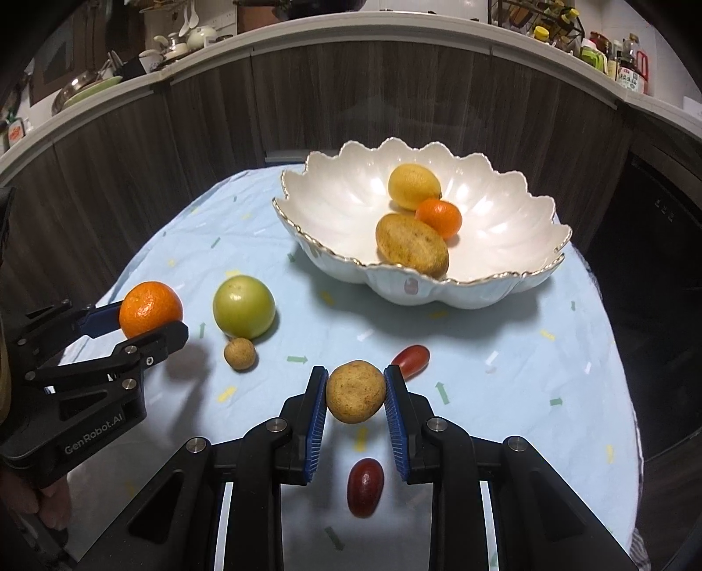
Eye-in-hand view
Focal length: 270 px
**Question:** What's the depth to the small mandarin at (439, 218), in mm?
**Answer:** Somewhere near 237 millimetres.

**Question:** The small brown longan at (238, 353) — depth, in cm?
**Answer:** It's roughly 16.8 centimetres from the lens.

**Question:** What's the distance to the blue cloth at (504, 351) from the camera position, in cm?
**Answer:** 18.1 centimetres.

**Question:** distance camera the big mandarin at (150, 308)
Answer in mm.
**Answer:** Roughly 127 millimetres.

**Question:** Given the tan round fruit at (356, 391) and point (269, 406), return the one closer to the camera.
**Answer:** The tan round fruit at (356, 391) is closer to the camera.

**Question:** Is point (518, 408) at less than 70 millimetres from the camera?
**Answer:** Nope

